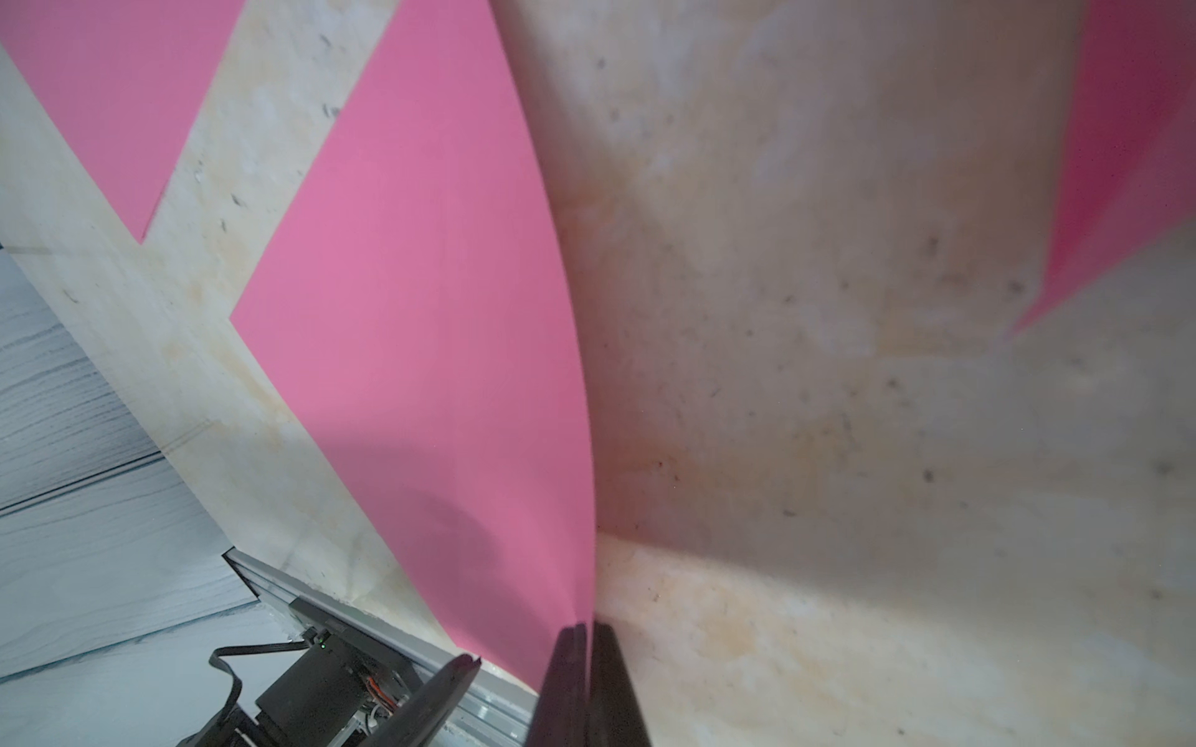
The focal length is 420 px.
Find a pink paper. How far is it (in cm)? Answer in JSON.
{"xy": [405, 315], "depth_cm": 11.0}
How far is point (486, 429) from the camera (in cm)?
11.5
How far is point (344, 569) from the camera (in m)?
0.27
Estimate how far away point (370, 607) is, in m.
0.29
